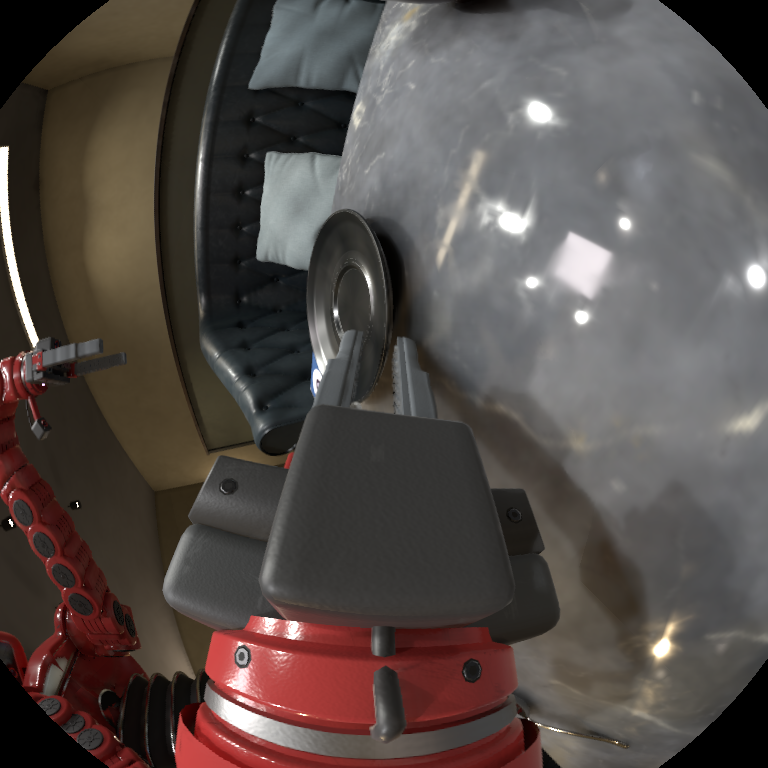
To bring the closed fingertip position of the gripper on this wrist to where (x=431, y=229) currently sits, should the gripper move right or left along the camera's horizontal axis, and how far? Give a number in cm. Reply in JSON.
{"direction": "right", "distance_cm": 3.0}

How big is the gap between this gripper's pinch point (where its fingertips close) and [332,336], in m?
0.11

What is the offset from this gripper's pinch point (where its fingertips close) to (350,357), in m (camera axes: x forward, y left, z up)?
(-0.035, 0.012, -0.010)

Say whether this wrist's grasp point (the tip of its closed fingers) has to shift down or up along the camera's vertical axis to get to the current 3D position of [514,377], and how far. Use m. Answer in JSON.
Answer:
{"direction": "down", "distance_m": 0.019}

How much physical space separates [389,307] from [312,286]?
0.15m

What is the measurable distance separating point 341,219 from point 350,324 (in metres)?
0.09

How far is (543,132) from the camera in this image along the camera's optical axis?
0.07 metres

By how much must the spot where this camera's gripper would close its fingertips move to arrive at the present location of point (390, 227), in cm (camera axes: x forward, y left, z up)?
(0.4, -0.8, 8.3)

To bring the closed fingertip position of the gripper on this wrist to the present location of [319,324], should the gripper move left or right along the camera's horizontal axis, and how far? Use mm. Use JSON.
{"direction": "left", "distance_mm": 61}

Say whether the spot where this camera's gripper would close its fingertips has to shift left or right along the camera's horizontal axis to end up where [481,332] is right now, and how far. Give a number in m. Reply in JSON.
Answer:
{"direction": "right", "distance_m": 0.049}

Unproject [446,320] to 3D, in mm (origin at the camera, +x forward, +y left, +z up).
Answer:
(146, -33, 34)

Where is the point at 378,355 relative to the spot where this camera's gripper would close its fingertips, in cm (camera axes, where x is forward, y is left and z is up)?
(2.0, 0.0, -0.3)

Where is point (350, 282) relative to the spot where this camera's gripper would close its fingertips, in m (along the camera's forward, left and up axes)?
(0.054, 0.024, 0.061)

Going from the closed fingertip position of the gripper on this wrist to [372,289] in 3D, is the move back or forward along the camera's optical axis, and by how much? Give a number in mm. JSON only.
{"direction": "forward", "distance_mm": 21}

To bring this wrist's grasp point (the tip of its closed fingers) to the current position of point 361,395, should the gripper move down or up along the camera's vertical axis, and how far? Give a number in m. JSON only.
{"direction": "down", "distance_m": 0.030}

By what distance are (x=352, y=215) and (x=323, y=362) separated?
0.14 metres

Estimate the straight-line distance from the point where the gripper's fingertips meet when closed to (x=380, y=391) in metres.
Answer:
0.06

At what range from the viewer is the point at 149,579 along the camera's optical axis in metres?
2.05

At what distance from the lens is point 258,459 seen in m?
4.21

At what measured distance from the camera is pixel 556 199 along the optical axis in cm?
7.8
